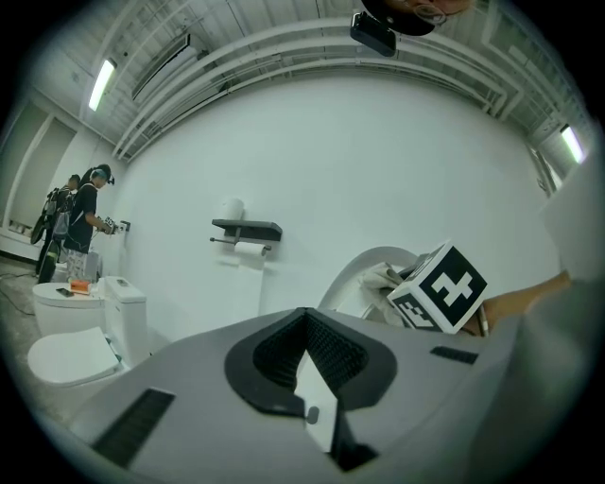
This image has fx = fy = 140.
Compute the depth of the point at (179, 319) in camera coordinates. (in centimetres) Reply in plain English.
Answer:
57.1 cm from the camera.
Compute the depth of the point at (316, 272) in camera coordinates. (in centimetres) Reply in plain English.
Answer:
49.3 cm from the camera.
Compute the depth of the point at (196, 198) in camera coordinates. (in centimetres) Reply in plain English.
Answer:
70.7 cm from the camera.
Compute the depth of the point at (276, 123) in camera coordinates. (in centimetres) Reply in plain English.
Answer:
71.5 cm from the camera.
Compute the depth of the point at (299, 319) in camera coordinates. (in centimetres) Reply in plain English.
Answer:
9.6 cm from the camera.
Compute the depth of the point at (268, 283) in camera coordinates. (in centimetres) Reply in plain English.
Answer:
51.8 cm from the camera.
I'd like the distance from the camera to the point at (331, 149). (in centimetres) Reply in plain English.
Answer:
About 59.2 cm.
I want to know how far the point at (196, 198) is from the point at (316, 272). (in centimetres) Reply in plain English.
Answer:
Approximately 79.6 cm.
